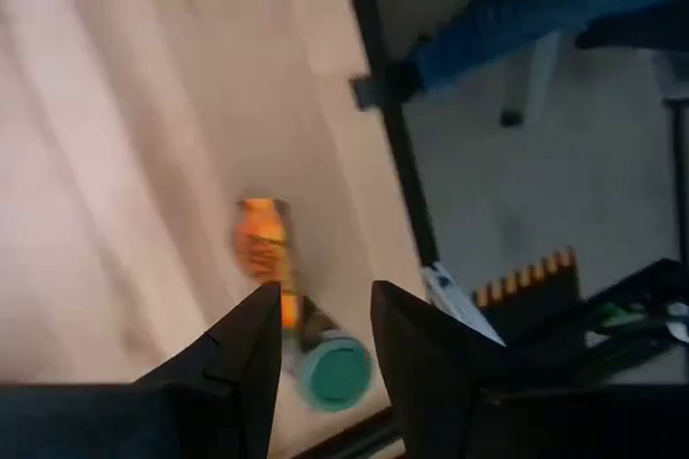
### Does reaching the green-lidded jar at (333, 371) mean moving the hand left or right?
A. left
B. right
B

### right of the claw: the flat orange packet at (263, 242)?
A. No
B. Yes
A

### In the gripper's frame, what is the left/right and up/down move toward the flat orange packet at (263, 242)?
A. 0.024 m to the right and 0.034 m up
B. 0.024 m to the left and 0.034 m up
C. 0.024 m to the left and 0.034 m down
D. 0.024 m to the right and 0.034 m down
C

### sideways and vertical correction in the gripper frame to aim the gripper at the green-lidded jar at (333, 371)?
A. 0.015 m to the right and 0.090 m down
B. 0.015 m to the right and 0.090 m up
A

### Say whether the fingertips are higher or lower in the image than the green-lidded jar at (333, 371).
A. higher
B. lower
A

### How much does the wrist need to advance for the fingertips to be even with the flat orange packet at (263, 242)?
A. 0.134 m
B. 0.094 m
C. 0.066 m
A

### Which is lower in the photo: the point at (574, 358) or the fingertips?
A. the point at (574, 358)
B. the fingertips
A

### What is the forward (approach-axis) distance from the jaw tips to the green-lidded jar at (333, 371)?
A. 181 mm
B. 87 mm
B

